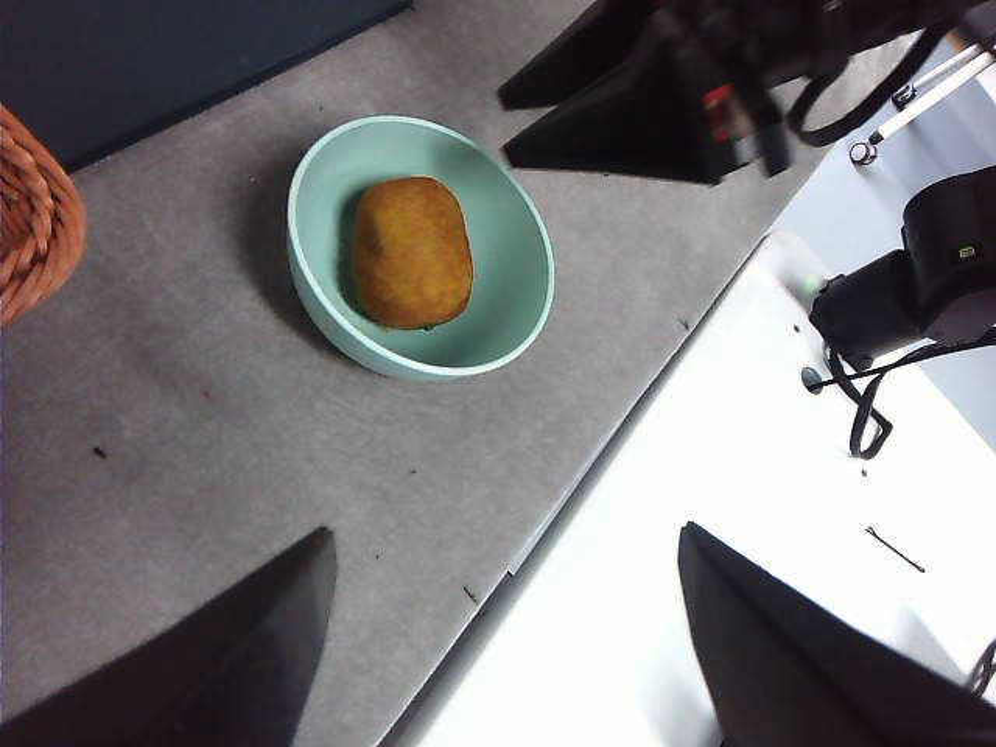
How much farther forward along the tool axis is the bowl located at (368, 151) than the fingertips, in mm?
227 mm
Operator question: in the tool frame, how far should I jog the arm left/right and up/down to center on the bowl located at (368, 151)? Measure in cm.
left by 6.5 cm / up by 5.4 cm
